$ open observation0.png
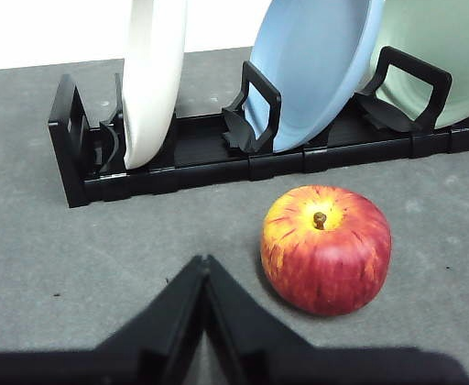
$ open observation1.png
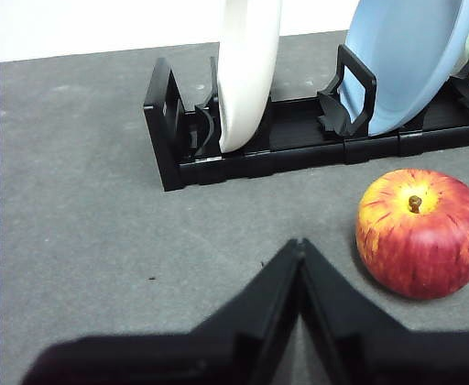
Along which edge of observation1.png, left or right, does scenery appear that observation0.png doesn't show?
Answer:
left
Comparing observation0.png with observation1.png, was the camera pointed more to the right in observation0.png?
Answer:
yes
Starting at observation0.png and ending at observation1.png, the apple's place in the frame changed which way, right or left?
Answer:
right
